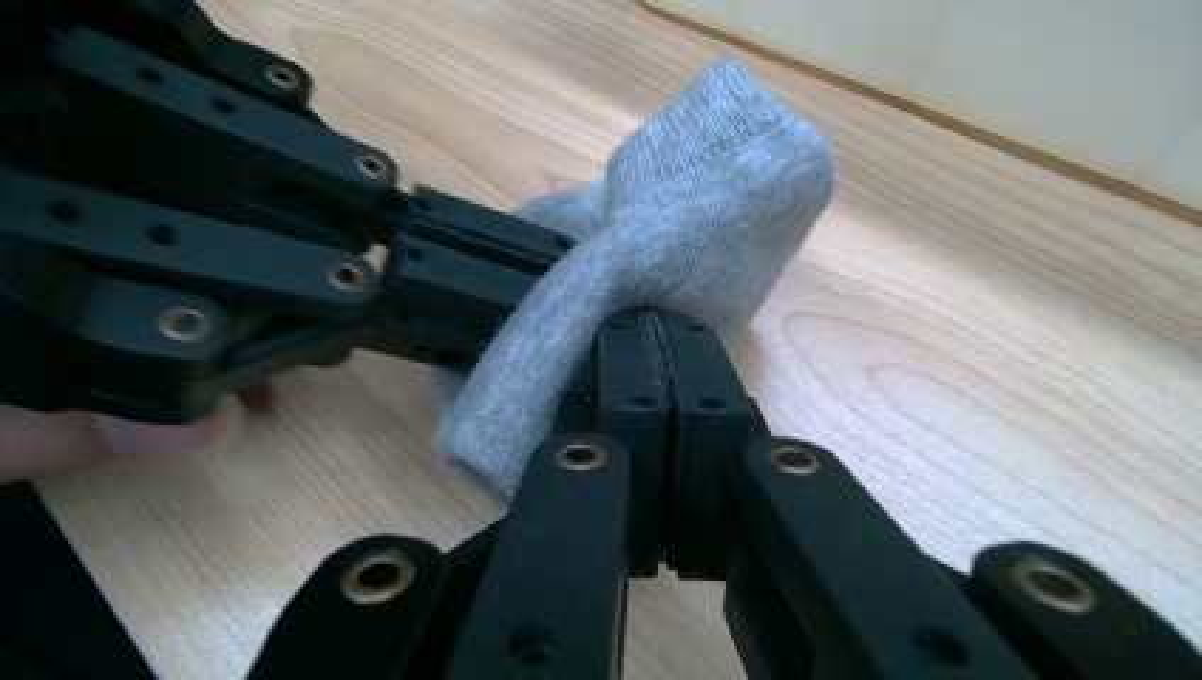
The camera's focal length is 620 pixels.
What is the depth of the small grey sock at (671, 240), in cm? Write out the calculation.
Actual size: about 6.7 cm
Opposite edges: (451, 404), (817, 132)
Size in pixels = sqrt((817 - 451)^2 + (404 - 132)^2) = 456 px
Distance = focal length * actual size / size in pixels = 620 * 6.7 / 456 = 9.1 cm
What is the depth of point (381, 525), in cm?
12.7
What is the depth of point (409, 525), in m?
0.127
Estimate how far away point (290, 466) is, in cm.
13.6
